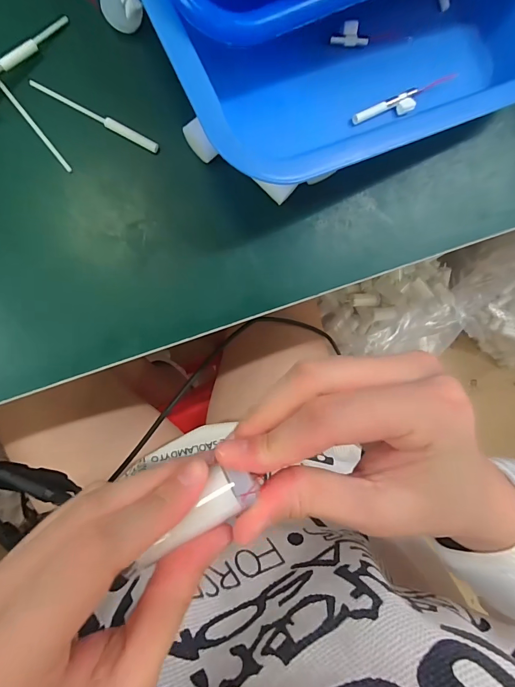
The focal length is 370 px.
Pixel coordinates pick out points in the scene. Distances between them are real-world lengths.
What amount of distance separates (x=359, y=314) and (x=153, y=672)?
0.563 meters

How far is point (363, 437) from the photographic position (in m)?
0.126

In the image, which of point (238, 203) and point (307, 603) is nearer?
point (307, 603)

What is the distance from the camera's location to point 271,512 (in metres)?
0.129

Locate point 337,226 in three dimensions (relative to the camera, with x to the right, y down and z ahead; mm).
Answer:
(50, -74, 230)

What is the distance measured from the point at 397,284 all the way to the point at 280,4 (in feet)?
1.583

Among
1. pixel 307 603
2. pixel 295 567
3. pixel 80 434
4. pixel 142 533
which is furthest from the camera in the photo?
pixel 80 434

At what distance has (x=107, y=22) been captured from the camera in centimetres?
19.9

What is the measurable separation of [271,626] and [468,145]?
0.302 m

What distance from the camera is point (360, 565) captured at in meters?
0.206

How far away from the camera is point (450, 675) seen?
0.137 m

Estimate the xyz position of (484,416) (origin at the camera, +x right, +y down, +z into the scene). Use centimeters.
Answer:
(67.0, 21.7, 108.1)

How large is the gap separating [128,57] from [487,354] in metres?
1.132

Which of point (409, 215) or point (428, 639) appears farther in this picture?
point (409, 215)

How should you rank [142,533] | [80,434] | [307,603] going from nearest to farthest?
[142,533], [307,603], [80,434]

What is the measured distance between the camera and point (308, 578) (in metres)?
0.207

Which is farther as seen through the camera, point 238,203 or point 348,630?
point 238,203

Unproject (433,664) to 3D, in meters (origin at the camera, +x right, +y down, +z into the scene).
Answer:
(0.068, 0.124, 0.141)

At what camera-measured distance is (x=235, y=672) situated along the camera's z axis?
0.162 m

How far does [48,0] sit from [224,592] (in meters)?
0.348

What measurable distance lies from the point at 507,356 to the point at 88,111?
3.694ft

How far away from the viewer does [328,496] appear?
136 millimetres

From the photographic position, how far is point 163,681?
16.7 centimetres
